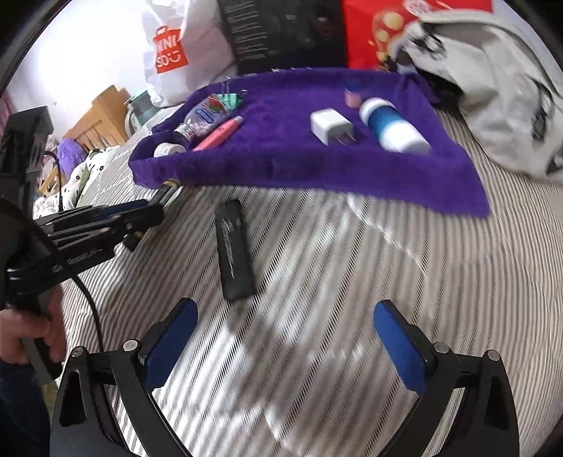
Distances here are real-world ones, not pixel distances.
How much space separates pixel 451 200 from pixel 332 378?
0.470 ft

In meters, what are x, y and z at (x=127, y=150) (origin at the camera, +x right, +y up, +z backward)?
(-0.314, 0.176, -0.317)

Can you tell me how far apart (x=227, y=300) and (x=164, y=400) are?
0.090 meters

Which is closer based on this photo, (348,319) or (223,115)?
(348,319)

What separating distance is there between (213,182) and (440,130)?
8.24 inches

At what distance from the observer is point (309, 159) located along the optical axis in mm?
143

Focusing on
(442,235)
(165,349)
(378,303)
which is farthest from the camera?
(442,235)

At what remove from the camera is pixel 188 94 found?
335 mm

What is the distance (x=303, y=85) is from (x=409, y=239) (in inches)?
10.32

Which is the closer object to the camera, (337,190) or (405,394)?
(405,394)

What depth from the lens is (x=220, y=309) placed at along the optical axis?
13.0 cm

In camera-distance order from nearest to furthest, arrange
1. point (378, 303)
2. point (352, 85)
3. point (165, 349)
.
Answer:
1. point (165, 349)
2. point (378, 303)
3. point (352, 85)

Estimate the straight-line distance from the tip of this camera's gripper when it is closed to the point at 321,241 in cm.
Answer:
4.3

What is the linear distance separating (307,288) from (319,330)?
0.088ft

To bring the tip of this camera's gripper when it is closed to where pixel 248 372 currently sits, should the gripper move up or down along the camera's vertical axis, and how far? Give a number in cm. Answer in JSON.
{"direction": "down", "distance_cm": 4.0}

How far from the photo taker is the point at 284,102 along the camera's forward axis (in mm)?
247

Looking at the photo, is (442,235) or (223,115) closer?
(442,235)

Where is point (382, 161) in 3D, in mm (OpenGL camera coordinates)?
(64, 52, -127)

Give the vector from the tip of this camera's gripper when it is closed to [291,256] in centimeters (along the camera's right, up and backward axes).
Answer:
(0.2, 2.6, -1.1)

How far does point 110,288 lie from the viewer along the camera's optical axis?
0.155 meters

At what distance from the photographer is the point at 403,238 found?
0.131 metres

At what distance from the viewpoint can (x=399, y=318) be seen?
3.35 inches

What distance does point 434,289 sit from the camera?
109 millimetres

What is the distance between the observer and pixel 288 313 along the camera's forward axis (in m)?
0.121

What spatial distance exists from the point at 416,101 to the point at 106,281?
1.267 feet

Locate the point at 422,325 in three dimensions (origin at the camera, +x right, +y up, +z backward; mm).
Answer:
(79, -50, -101)

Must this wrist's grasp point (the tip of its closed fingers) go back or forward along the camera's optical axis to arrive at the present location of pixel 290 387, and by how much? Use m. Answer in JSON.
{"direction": "back", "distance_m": 0.031}
